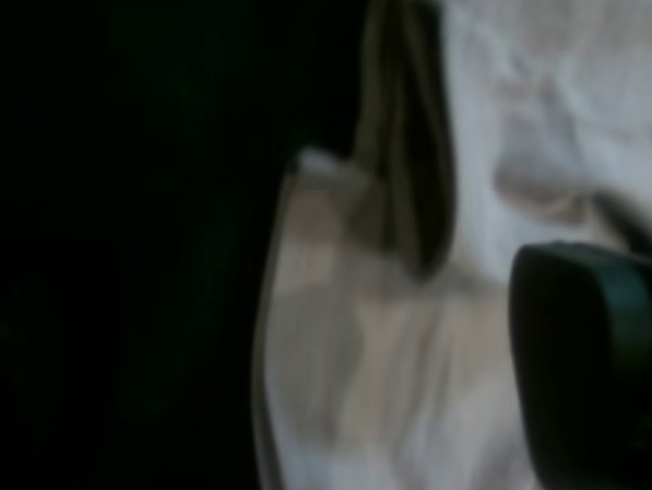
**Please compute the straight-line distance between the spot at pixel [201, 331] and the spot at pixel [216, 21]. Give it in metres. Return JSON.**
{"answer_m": 0.068}

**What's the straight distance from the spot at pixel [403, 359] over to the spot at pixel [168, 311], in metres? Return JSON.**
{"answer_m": 0.061}

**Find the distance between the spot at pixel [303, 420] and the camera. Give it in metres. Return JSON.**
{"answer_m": 0.142}

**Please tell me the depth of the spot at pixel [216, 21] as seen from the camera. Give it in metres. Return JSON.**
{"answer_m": 0.135}

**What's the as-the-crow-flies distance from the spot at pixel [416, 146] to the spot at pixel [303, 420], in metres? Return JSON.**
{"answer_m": 0.071}

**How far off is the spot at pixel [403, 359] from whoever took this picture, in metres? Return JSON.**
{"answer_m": 0.153}

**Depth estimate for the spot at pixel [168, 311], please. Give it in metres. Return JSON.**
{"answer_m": 0.132}

